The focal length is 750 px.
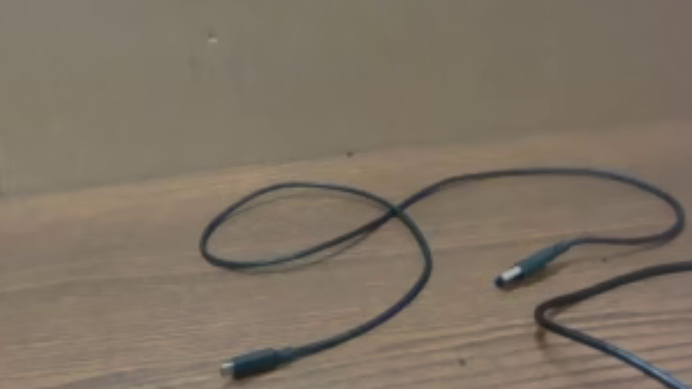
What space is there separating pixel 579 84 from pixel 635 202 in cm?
14.8

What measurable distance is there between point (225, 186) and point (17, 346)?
0.751 feet

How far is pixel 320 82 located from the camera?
2.024ft

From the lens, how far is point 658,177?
0.577 metres

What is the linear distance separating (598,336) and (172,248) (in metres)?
0.271

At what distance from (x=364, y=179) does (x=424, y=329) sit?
200mm

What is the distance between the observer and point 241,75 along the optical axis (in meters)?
0.603

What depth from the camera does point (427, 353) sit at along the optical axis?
16.01 inches

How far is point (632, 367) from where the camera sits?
0.394 meters

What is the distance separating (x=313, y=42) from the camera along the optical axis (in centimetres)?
60.3

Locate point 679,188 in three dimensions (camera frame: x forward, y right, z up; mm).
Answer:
(561, 224, 4)

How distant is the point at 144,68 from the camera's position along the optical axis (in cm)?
58.6

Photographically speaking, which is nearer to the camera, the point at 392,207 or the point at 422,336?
the point at 422,336

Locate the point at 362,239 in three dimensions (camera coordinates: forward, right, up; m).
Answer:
(0.515, 0.009, -0.030)

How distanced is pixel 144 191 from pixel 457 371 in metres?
0.316

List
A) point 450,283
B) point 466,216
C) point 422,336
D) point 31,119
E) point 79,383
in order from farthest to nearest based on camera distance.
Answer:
point 31,119 → point 466,216 → point 450,283 → point 422,336 → point 79,383

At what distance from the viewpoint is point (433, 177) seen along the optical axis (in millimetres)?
596

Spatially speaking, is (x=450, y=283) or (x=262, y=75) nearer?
(x=450, y=283)

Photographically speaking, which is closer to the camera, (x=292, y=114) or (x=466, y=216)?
(x=466, y=216)

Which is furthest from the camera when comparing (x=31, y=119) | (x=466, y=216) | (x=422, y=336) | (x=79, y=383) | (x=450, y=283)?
(x=31, y=119)

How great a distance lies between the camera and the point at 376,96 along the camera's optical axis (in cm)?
63.1

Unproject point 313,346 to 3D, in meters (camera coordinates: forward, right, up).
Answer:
(0.411, -0.019, -0.082)

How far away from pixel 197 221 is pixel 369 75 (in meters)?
0.187
